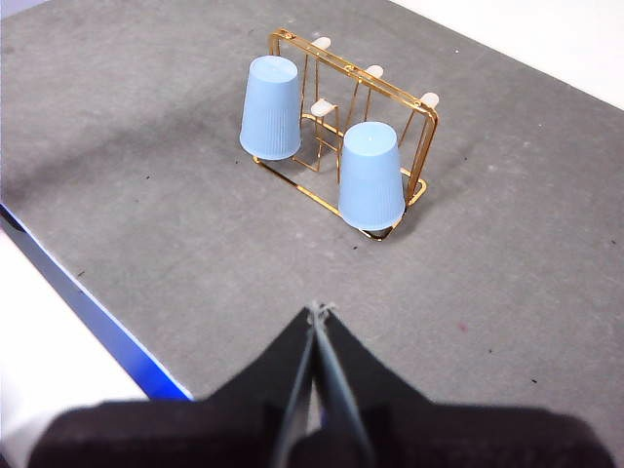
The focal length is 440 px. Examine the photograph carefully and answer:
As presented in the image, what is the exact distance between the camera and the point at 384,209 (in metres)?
0.497

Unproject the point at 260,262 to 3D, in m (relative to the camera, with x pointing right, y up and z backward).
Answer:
(-0.072, -0.037, -0.537)

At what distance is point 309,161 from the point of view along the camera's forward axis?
0.634 m

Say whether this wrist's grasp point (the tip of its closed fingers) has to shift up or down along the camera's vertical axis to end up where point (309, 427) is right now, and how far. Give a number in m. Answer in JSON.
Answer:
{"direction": "down", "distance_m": 0.104}

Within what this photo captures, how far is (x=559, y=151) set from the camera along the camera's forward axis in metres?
0.668

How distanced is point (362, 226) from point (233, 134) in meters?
0.266

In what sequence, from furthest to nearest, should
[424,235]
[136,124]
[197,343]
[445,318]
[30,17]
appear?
[30,17] → [136,124] → [424,235] → [445,318] → [197,343]

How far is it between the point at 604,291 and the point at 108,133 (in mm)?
694

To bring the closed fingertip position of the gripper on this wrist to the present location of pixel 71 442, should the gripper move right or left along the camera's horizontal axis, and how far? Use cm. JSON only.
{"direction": "left", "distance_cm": 2.9}

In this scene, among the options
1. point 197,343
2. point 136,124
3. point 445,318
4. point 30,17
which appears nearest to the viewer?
point 197,343

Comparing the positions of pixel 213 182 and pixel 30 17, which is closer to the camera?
pixel 213 182

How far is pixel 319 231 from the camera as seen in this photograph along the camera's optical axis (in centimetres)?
56.7

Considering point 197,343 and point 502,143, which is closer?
point 197,343

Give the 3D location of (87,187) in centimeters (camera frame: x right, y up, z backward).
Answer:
(-30.6, 5.9, -58.2)

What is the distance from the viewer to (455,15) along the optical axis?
0.818 m

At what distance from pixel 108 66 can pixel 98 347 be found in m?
0.476

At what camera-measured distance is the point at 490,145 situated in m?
0.668

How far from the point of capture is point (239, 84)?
717mm

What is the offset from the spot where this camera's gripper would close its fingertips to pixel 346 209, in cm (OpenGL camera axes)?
(3.1, 5.3, -37.9)

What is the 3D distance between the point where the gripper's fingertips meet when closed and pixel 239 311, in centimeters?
38.3

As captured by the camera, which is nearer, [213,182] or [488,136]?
[213,182]

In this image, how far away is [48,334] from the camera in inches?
18.67

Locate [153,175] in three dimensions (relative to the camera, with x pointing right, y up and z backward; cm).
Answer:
(-22.6, 7.7, -60.0)

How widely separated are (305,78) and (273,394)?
0.709 m

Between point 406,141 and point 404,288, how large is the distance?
0.247m

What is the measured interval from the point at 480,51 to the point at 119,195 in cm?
65.9

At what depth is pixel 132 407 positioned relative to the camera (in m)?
0.057
